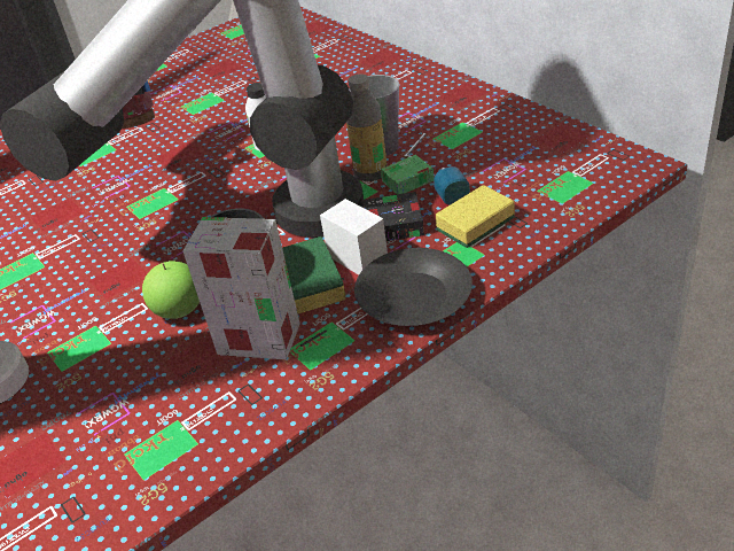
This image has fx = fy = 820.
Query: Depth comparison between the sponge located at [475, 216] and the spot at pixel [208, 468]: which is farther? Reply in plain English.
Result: The sponge located at [475, 216] is the farther one.
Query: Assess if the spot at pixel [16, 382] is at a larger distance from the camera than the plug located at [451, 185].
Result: no
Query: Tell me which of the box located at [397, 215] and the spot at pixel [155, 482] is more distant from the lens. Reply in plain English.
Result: The box located at [397, 215].
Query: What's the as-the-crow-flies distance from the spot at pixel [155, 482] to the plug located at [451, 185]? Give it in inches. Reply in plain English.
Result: Close to 23 inches.
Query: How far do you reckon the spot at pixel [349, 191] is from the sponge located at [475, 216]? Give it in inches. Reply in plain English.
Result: The distance is about 8 inches.
